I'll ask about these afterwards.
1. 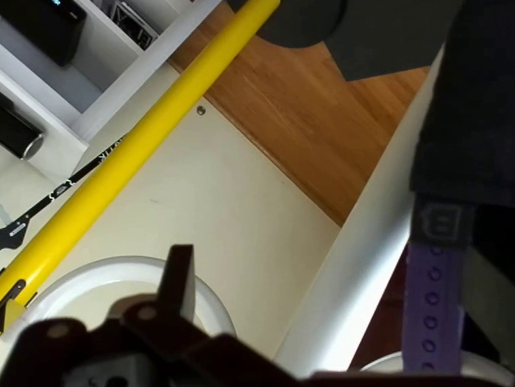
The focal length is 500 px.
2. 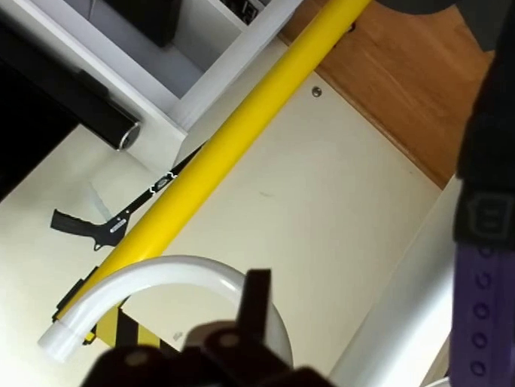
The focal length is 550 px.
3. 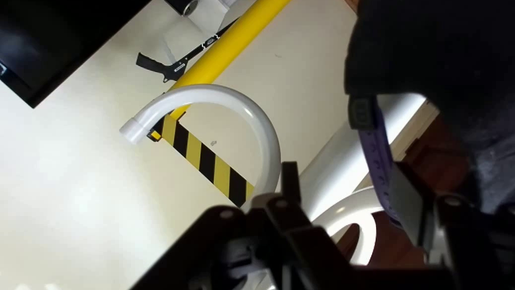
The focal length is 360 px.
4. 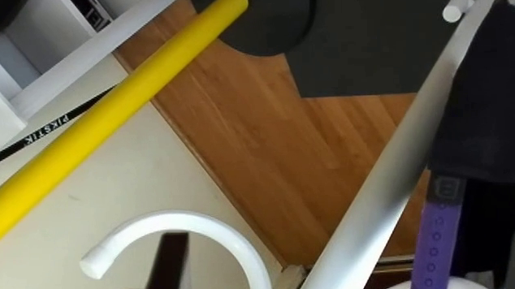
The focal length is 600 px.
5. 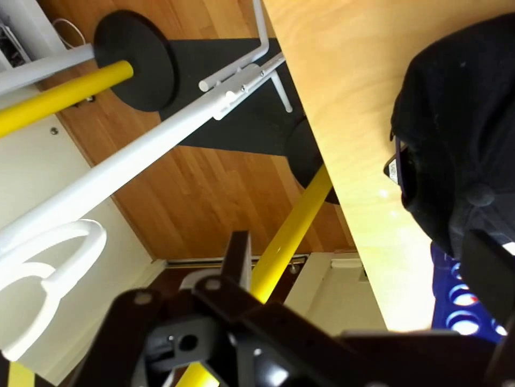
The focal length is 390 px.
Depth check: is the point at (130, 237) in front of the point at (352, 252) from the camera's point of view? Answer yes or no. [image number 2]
yes
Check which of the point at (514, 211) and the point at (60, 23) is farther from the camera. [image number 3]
the point at (60, 23)
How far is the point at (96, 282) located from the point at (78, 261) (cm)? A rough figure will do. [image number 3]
11 centimetres
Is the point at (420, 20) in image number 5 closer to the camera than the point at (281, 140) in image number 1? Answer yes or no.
yes
